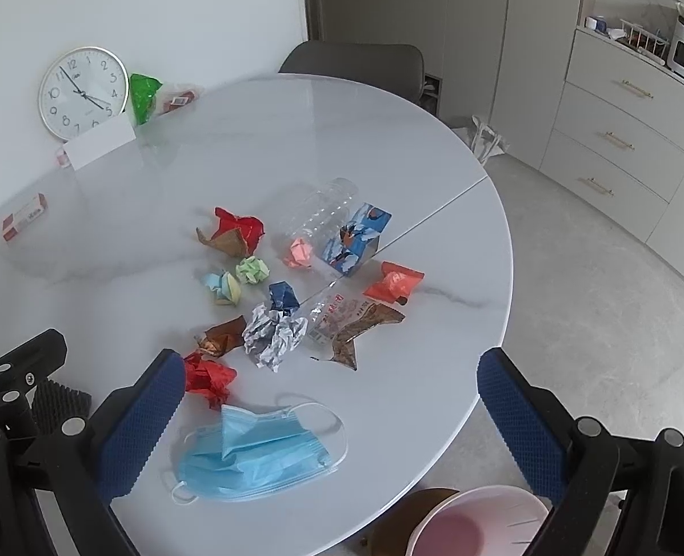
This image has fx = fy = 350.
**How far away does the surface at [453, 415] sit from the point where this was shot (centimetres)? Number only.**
34.1

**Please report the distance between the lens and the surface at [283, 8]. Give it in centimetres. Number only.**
87.5

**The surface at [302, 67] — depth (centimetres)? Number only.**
98.0

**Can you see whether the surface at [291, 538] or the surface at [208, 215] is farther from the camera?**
surface at [208, 215]

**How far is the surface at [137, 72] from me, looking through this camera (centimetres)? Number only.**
71.8

